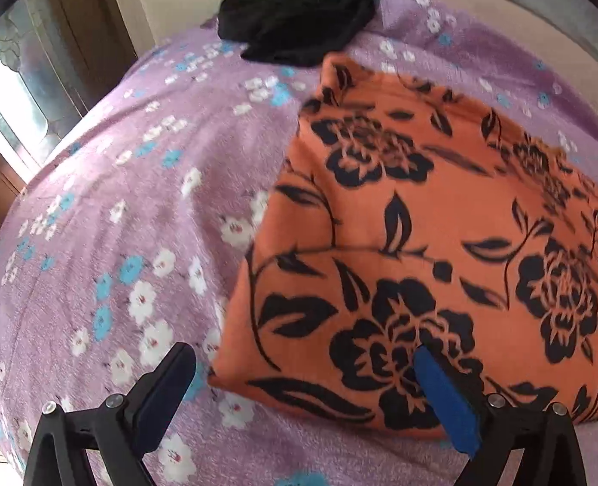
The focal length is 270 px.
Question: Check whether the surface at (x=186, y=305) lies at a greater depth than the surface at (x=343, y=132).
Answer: No.

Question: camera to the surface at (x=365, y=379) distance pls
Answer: About 0.093 meters.

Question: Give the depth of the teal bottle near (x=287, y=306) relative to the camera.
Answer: I can't find the teal bottle in this picture.

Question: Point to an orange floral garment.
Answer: (x=431, y=232)

